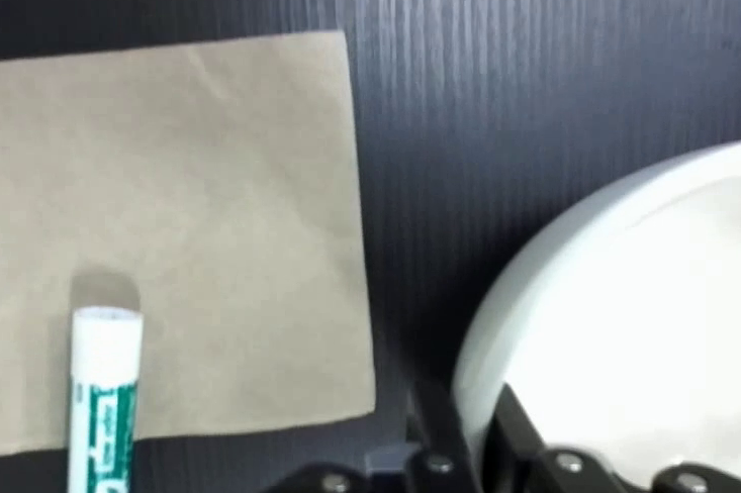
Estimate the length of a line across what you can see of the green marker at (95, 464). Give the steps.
Real size ≈ 1.7 cm
Opposite edges: (68, 462), (130, 467)
Size in pixels = √((130 - 68)² + (467 - 462)²) = 62 px
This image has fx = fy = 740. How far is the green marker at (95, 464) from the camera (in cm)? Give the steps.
Depth = focal length × real size / size in pixels = 740 × 1.7 / 62 = 20.3 cm
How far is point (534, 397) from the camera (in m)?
0.183
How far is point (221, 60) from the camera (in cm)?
19.5
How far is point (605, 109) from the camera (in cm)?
20.2
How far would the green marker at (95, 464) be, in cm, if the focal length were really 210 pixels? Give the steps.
Depth = focal length × real size / size in pixels = 210 × 1.7 / 62 = 5.8 cm
